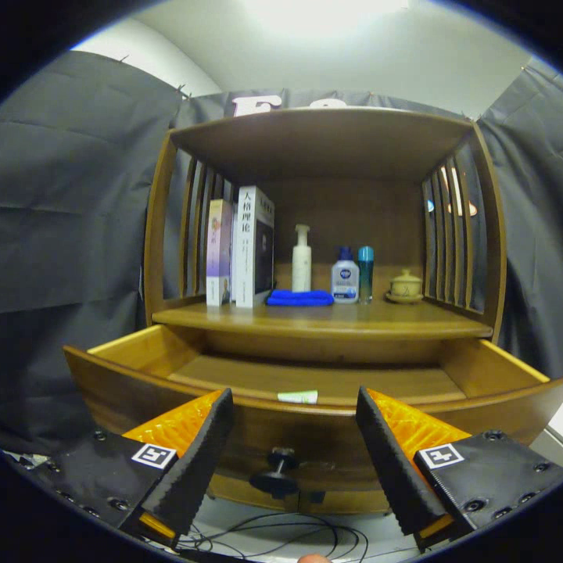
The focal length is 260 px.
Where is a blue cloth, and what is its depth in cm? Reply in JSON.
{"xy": [282, 298], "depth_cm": 51.6}
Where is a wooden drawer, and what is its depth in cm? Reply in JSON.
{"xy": [160, 366], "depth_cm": 35.1}
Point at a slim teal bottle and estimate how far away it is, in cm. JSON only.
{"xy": [366, 252], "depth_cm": 54.9}
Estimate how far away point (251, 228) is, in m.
0.471
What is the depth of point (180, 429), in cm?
8.9
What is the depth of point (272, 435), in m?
0.163
